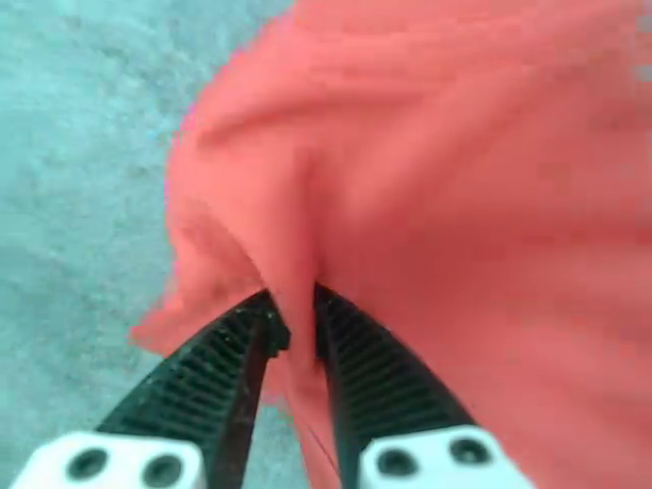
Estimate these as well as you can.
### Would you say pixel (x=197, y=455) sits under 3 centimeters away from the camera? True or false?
false

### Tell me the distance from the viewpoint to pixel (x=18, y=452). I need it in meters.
about 0.183 meters

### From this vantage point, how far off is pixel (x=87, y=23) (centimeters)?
about 10.0 centimeters

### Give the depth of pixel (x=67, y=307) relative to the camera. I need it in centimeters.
about 14.2 centimeters

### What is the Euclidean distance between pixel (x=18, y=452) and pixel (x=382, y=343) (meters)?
about 0.166 meters

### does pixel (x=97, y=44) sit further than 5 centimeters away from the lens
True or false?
true

